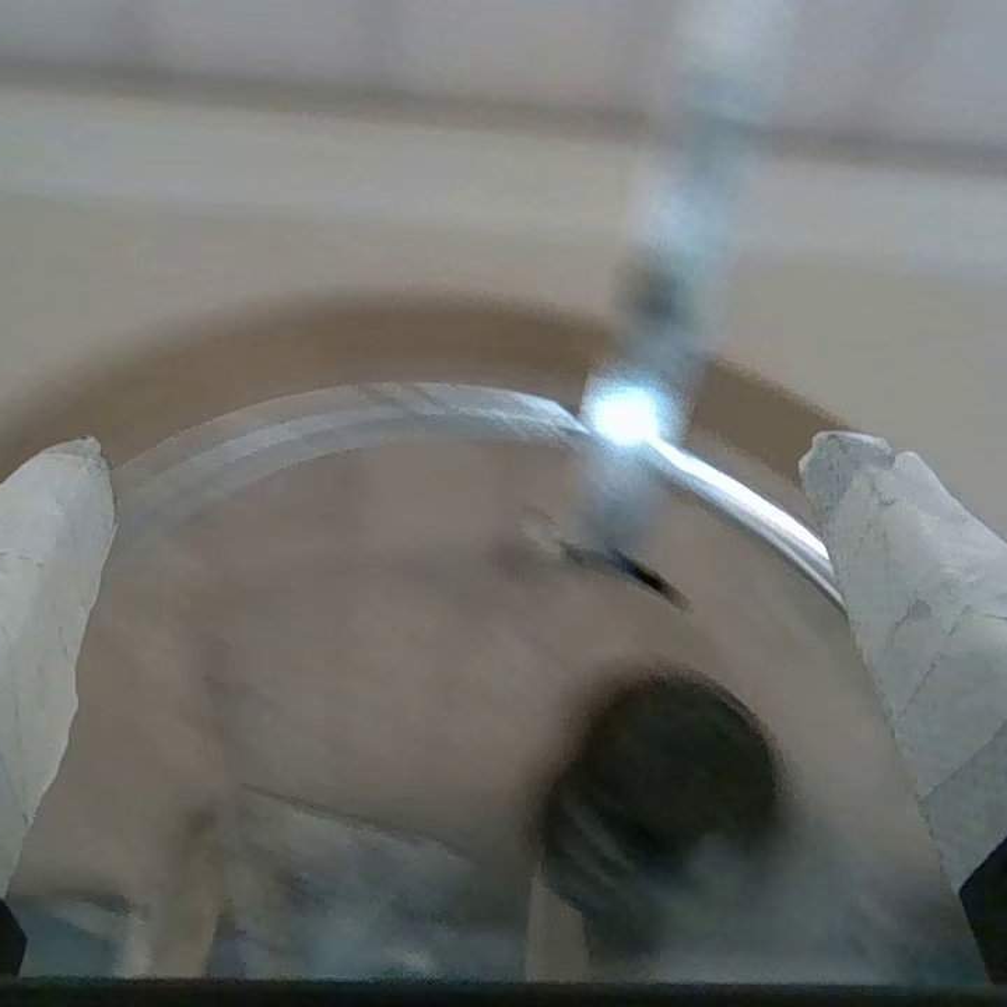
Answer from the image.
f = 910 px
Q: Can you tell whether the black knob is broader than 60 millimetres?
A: no
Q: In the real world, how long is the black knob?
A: 53 millimetres
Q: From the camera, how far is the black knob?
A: 171 millimetres
